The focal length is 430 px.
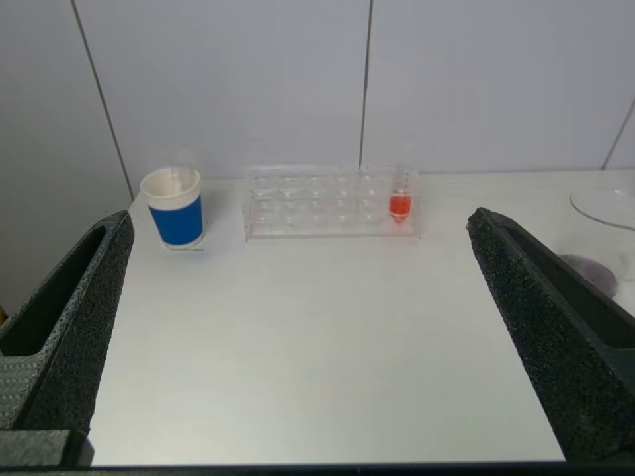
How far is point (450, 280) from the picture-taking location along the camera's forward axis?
0.53m

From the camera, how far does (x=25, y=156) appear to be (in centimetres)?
70.3

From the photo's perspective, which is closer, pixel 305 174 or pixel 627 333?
pixel 627 333

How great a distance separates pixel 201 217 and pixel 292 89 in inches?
9.29

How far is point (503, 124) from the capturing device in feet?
2.26

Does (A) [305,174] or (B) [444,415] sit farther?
(A) [305,174]

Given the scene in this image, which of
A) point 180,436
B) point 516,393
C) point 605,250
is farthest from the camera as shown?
point 605,250

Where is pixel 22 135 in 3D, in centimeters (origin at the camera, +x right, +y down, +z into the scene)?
(-50.4, -17.5, 67.5)

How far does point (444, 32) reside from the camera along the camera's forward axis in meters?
0.59

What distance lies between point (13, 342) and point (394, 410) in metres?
0.37

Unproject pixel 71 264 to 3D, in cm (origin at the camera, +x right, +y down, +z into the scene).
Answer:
(-5.5, 0.6, 9.0)

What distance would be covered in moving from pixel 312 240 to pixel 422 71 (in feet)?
0.95

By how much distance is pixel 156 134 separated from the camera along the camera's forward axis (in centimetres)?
67.4

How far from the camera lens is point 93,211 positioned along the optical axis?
78.5cm

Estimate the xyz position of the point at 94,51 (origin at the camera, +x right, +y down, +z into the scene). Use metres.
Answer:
(-0.324, -0.271, 0.584)

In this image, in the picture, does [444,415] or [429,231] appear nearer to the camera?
[444,415]

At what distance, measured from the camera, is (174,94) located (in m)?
0.63

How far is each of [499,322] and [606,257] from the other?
129mm

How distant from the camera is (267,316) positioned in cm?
47.9

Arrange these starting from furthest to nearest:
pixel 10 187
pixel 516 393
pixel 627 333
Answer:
pixel 10 187
pixel 516 393
pixel 627 333

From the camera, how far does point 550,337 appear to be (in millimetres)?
92

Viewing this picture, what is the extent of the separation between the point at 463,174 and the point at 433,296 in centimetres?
30.4

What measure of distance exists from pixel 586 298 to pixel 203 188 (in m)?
0.66
